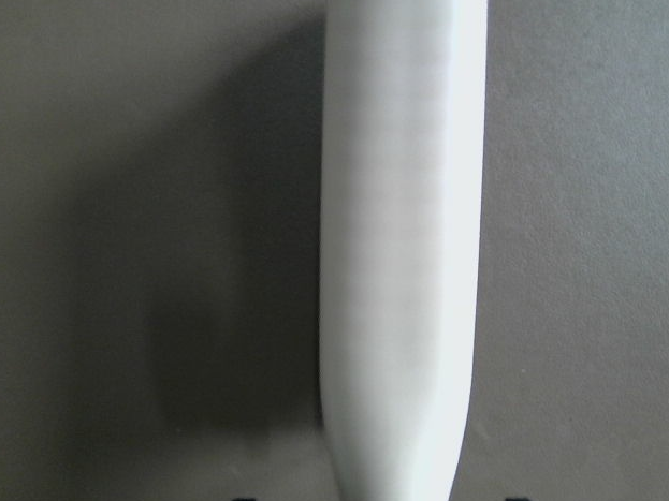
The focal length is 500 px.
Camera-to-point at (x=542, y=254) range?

around 180 mm

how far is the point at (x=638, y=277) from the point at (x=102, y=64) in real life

around 210 mm

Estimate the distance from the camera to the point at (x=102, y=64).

around 181 mm

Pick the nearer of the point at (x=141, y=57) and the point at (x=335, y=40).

the point at (x=335, y=40)

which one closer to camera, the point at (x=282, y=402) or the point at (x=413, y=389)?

the point at (x=413, y=389)

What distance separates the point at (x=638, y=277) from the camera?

around 180 mm

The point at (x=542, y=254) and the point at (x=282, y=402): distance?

around 110 mm

